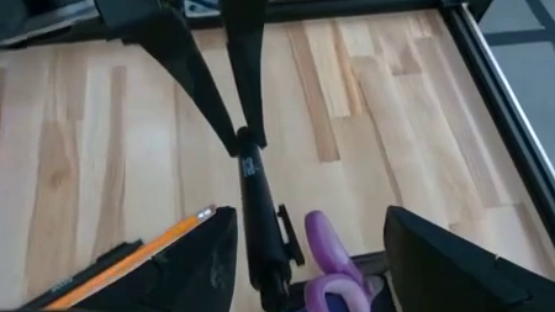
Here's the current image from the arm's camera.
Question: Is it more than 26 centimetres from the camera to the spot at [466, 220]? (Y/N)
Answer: Y

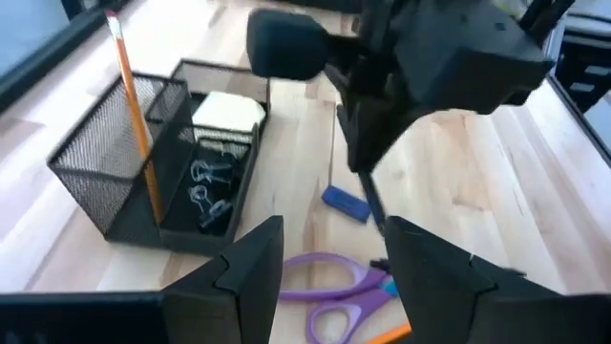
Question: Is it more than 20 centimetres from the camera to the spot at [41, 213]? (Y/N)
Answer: Y

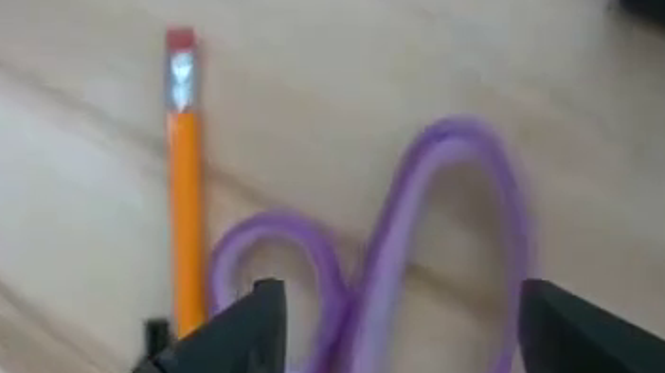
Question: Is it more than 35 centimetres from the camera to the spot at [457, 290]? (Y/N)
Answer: N

